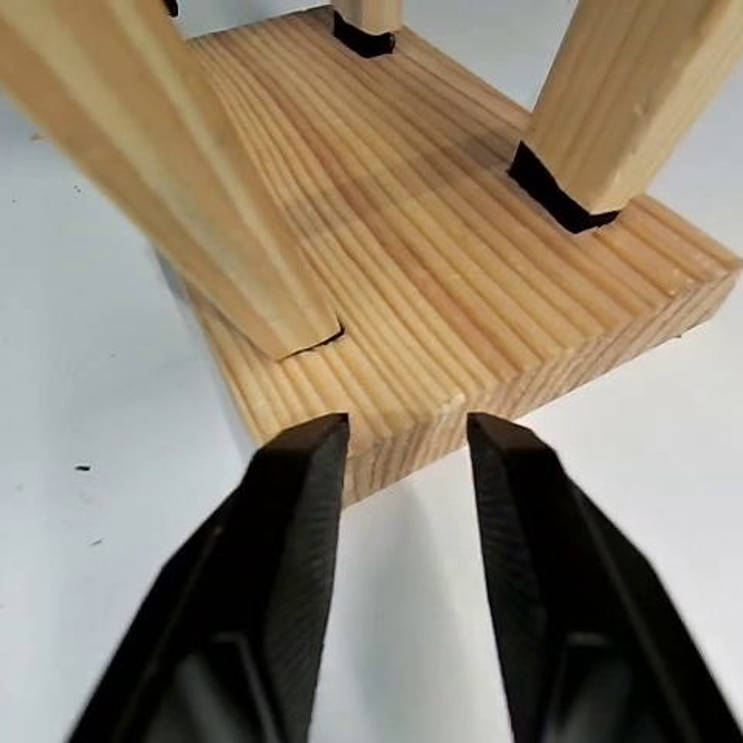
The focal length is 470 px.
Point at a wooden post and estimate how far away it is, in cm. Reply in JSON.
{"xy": [101, 70], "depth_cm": 6.2}
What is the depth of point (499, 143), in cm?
17.3
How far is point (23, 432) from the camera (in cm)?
13.2
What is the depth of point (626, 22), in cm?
10.6
